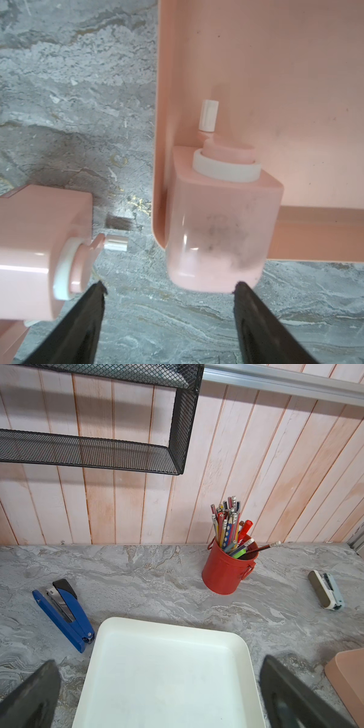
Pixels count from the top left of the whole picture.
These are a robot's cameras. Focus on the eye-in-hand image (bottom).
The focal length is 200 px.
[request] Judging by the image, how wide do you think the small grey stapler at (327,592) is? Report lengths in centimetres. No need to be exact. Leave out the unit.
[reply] 6
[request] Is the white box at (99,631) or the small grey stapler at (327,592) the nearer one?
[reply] white box
